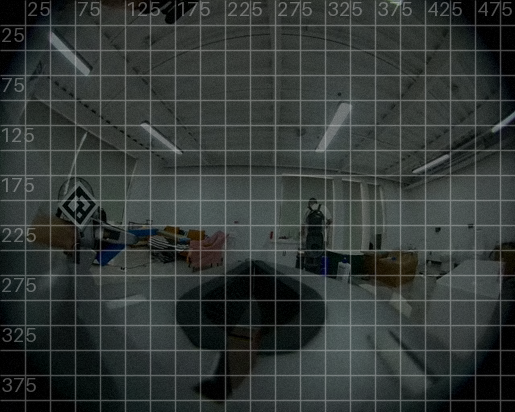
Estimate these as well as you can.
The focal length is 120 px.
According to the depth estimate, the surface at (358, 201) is 2.69 m from the camera.
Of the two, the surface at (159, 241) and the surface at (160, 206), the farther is the surface at (160, 206).
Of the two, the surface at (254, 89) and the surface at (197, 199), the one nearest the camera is the surface at (254, 89).
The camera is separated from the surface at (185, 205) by 2.89 m.
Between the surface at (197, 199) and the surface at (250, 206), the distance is 1.40 m.
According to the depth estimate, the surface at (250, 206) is 2.79 m from the camera.
